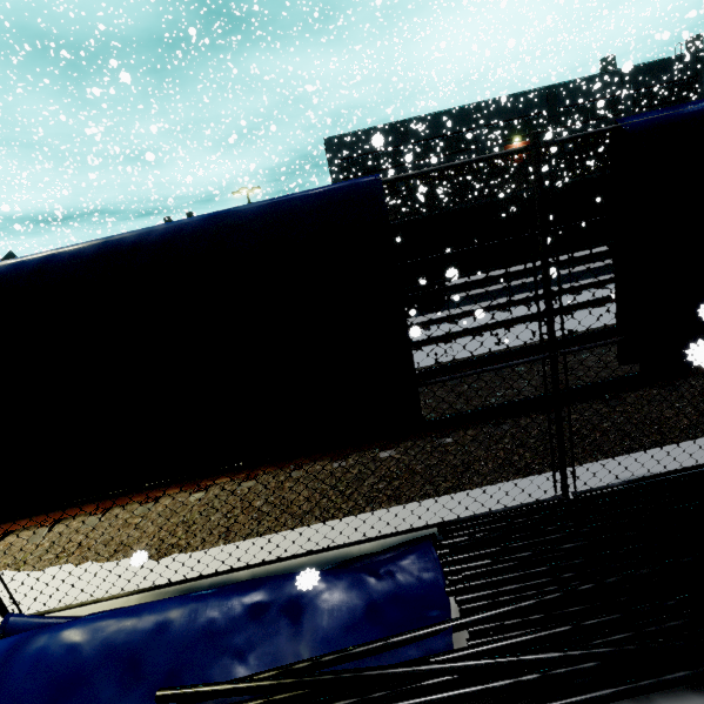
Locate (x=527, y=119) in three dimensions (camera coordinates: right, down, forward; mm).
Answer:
(18926, -24999, 40642)

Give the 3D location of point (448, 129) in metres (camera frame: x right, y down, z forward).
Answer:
(10.39, -23.75, 40.64)

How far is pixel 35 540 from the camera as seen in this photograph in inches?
196

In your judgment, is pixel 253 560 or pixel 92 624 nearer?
pixel 92 624

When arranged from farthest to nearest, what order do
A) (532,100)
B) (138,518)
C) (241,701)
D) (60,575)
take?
(532,100), (138,518), (60,575), (241,701)

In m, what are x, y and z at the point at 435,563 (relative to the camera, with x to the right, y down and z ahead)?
(0.69, 1.75, 3.04)

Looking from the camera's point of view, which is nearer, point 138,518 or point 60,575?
point 60,575

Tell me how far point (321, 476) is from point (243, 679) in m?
2.43

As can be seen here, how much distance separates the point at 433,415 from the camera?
5642 mm

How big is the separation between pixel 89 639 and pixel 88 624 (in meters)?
0.13

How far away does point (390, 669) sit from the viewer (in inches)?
87.0

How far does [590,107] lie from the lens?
40.5m

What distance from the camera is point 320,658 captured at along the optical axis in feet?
8.27

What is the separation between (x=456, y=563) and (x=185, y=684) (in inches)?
83.8

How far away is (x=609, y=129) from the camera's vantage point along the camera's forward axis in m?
2.67

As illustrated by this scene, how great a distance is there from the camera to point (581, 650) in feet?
6.73

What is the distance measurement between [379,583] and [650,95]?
57191 millimetres

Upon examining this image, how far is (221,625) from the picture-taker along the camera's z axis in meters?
2.84

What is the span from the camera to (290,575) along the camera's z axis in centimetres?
310

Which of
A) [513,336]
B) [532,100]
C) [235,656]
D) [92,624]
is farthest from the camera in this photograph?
[532,100]

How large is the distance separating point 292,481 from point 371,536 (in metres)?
1.46

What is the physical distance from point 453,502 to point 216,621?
239 cm

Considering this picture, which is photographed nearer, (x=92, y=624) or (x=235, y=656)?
(x=235, y=656)
